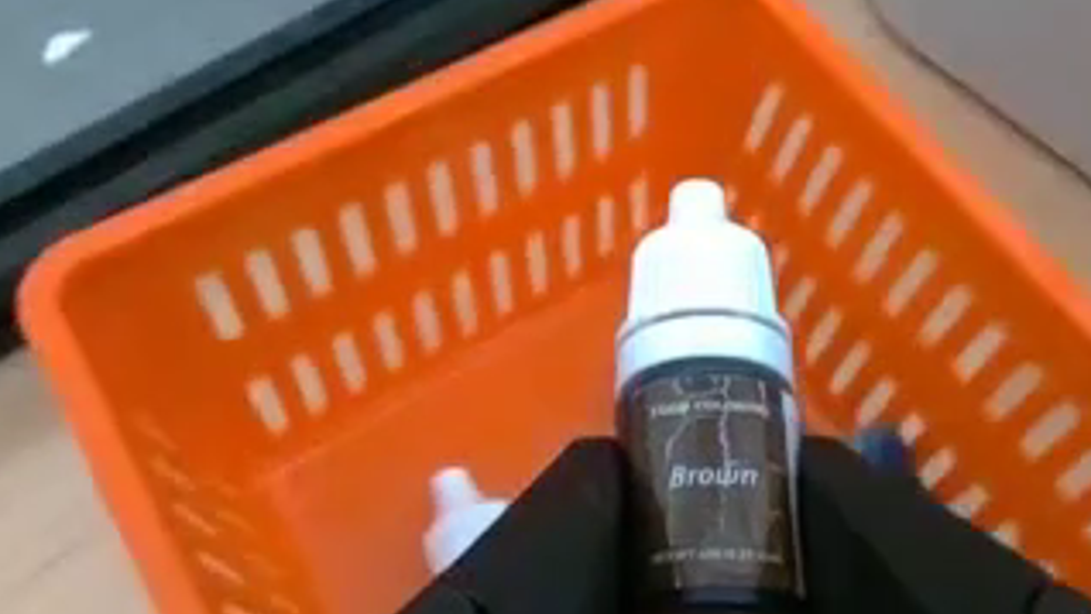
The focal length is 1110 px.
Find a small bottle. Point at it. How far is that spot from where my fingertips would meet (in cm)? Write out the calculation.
Where the fingertips would meet: pixel (699, 476), depth ≈ 11.0 cm
Small bottle: pixel (705, 337), depth ≈ 10.3 cm
Forward = object depth - fingertip depth = 10.3 - 11.0 = -0.7 cm
Right of the fingertips ≈ 0.0 cm
Down from the fingertips ≈ -1.4 cm
Total distance = sqrt(forward^2 + right^2 + down^2) = sqrt((-0.7)^2 + 0.0^2 + (-1.4)^2) = 1.6 cm
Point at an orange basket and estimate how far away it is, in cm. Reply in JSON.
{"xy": [324, 327], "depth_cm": 16.4}
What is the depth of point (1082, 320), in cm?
13.5
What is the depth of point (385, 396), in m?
0.18
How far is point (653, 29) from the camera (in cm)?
16.2
